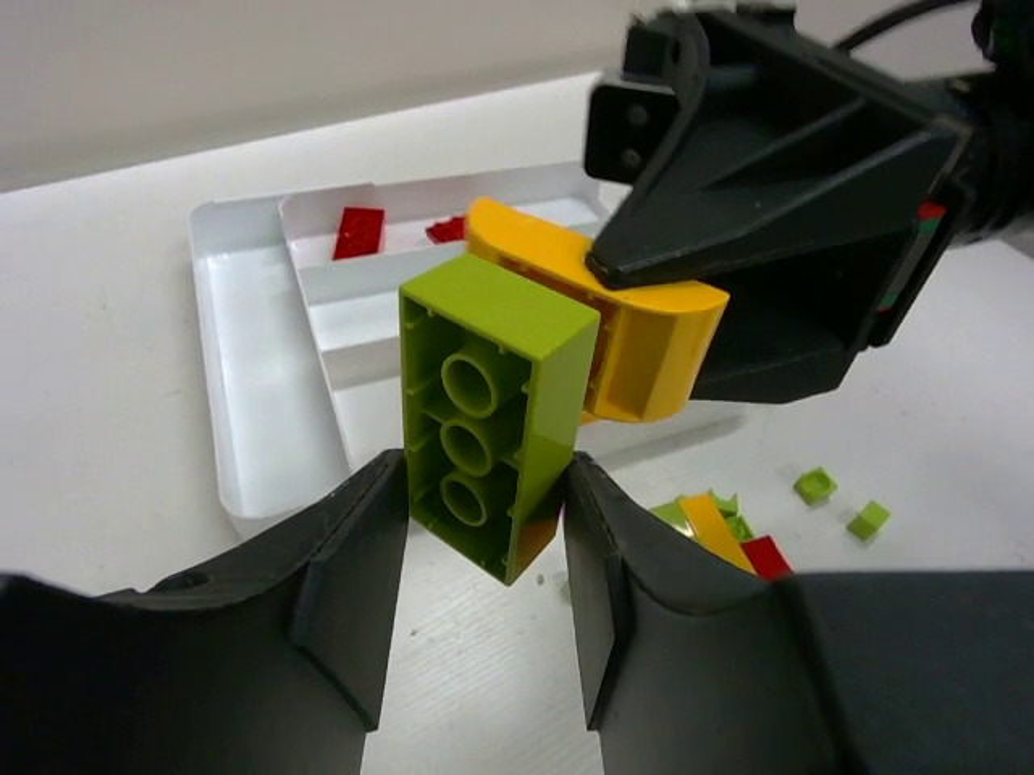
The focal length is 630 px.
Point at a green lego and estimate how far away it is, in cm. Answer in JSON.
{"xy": [496, 347], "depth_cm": 11.1}
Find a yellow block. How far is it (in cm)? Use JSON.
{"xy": [658, 326], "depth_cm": 13.0}
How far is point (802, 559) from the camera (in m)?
0.356
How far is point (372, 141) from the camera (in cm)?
59.6
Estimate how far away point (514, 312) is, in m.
0.109
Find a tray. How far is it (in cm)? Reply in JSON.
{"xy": [281, 402], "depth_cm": 38.7}
